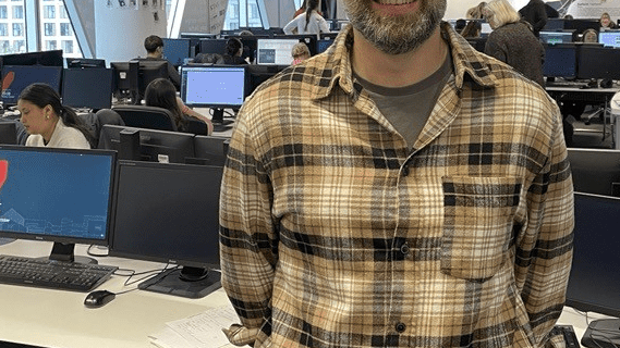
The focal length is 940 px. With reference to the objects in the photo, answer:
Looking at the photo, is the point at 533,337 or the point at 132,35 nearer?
the point at 533,337

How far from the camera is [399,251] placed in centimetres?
145

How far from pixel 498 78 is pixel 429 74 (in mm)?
111

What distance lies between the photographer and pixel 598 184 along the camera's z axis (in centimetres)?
315

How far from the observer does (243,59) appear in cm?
1102

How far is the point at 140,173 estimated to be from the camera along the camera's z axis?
3439mm

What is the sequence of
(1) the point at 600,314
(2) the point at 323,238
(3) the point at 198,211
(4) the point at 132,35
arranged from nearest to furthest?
(2) the point at 323,238 < (1) the point at 600,314 < (3) the point at 198,211 < (4) the point at 132,35

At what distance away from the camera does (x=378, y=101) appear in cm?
150

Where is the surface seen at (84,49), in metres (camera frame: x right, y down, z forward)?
(-3.70, -2.05, 15.70)

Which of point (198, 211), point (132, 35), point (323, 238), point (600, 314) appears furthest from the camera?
point (132, 35)

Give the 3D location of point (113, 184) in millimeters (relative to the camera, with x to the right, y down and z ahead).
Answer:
(-713, 37, 3477)

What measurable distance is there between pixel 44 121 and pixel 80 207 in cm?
101

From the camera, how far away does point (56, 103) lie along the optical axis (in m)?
4.47

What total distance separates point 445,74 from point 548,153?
0.21 meters

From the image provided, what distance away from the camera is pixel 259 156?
1.53 metres

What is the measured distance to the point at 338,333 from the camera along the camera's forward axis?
148cm

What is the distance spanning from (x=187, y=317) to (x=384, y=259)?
1.72m

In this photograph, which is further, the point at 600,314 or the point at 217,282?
the point at 217,282

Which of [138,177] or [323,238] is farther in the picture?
[138,177]

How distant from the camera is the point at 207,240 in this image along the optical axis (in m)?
3.30

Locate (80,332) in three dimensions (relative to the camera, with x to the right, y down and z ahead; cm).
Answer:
(-71, 49, 295)

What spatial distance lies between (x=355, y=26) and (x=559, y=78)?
868 cm

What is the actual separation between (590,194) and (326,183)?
5.32ft
